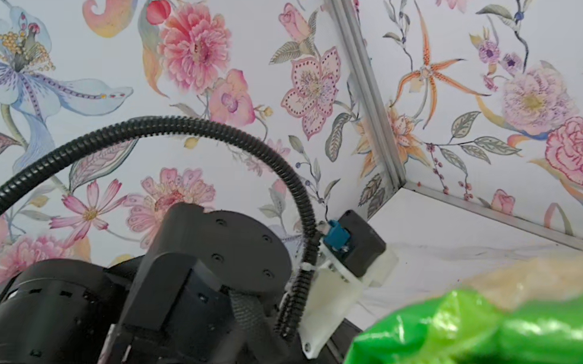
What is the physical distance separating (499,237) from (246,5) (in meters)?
0.608

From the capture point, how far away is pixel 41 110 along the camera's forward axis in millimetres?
595

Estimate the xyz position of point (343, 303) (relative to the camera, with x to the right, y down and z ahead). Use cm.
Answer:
(3.7, 7.9, 27.5)

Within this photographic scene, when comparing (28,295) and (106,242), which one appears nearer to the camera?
(28,295)

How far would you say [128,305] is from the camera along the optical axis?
0.663 ft

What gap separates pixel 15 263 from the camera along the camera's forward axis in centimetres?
62.3

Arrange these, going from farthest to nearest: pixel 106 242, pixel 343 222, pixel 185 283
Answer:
pixel 106 242
pixel 343 222
pixel 185 283

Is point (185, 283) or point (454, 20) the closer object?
point (185, 283)

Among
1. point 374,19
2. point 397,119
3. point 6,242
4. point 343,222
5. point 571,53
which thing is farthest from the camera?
point 397,119

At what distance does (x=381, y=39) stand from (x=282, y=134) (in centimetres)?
26.5

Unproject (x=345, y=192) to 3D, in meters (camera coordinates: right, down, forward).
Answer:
(0.133, 0.021, 0.935)

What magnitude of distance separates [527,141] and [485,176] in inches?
5.17

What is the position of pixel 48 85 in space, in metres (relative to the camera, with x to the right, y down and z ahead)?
(-0.330, -0.125, 0.592)

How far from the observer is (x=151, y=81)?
0.659 m

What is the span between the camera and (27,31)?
567 millimetres

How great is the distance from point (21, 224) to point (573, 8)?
807 millimetres

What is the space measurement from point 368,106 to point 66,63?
0.570 m

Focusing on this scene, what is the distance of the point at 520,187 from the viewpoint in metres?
0.708

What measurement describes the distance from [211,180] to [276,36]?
0.913 ft

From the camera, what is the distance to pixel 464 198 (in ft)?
2.779

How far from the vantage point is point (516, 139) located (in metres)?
0.661

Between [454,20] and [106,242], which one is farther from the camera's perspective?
[106,242]

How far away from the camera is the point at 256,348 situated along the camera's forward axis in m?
0.200
